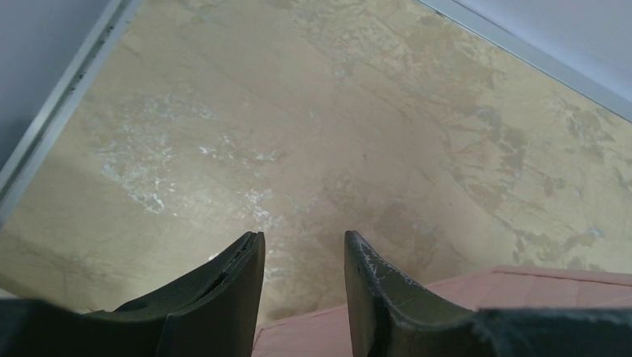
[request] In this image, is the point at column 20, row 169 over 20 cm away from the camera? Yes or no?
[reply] yes
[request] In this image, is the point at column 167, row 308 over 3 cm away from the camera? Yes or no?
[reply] yes
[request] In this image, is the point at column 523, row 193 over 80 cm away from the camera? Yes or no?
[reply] no
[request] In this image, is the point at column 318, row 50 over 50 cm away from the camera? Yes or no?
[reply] no
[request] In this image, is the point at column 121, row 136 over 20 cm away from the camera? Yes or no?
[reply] yes
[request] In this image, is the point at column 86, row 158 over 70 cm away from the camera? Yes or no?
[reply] no
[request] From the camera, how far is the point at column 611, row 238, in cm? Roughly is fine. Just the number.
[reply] 39
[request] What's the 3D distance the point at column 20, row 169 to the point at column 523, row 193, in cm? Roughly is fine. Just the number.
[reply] 52
